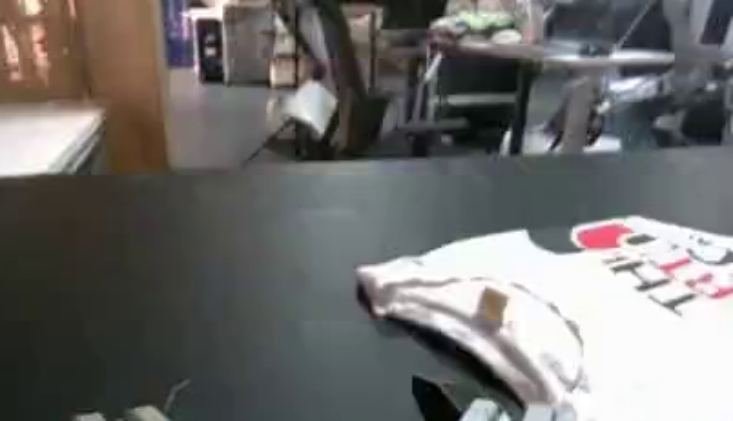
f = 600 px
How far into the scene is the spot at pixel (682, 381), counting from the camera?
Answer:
331 millimeters
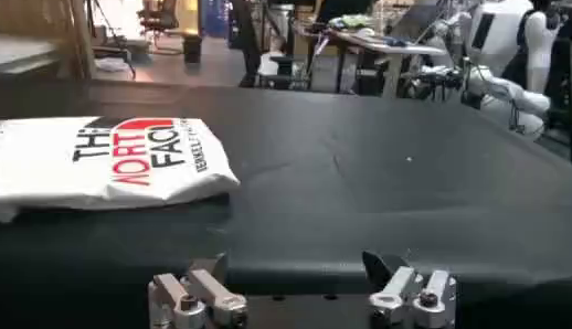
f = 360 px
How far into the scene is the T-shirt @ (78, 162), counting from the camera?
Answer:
368 millimeters
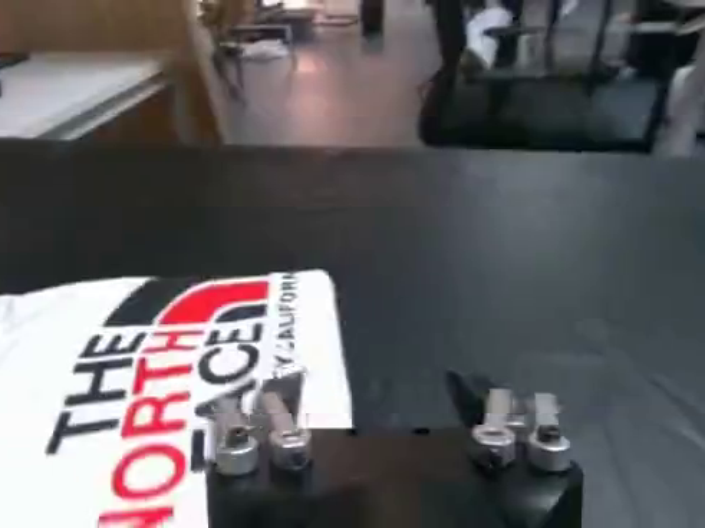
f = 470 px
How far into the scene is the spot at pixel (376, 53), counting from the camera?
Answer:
4235 millimeters
